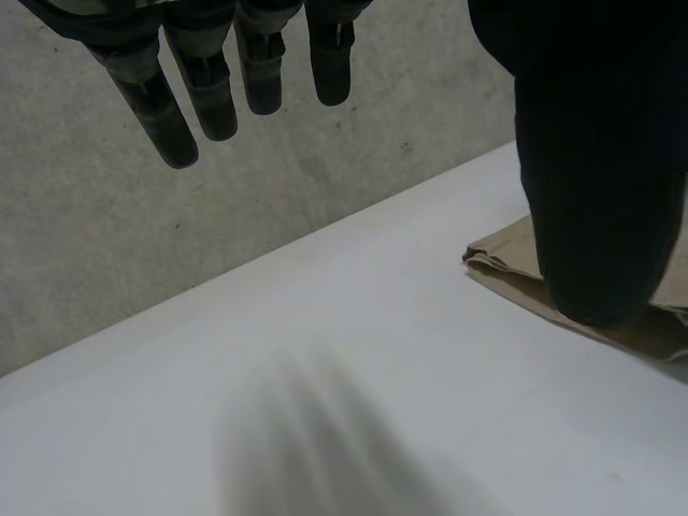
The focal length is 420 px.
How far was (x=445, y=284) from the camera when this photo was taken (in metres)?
0.473

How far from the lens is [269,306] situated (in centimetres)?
54.7

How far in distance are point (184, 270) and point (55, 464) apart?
32.6 centimetres

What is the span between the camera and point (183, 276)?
2.205ft

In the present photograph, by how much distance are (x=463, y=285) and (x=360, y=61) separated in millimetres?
451

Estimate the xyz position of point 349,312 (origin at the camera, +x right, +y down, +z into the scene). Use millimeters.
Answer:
(6, 58, 483)

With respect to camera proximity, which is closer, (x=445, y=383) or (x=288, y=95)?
(x=445, y=383)

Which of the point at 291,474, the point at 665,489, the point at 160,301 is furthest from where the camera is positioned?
the point at 160,301

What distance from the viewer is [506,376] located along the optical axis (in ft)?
1.102

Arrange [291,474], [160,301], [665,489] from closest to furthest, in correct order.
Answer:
[665,489], [291,474], [160,301]

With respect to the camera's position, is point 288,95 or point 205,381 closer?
point 205,381

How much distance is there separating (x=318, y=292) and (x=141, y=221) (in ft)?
1.005

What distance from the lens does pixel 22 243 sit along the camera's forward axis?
0.584 metres

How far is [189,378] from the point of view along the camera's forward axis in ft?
1.518

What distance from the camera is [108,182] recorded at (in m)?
0.607

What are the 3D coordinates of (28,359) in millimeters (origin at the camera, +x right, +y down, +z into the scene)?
(-464, 144, 613)

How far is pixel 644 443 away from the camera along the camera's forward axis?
0.856 ft

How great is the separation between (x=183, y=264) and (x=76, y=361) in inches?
7.75

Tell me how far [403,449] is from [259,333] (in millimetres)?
245

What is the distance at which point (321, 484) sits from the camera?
30.8 centimetres

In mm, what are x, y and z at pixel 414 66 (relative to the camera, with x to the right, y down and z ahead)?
(123, -347, 745)

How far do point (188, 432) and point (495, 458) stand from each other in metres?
0.271

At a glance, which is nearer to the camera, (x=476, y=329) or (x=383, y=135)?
(x=476, y=329)
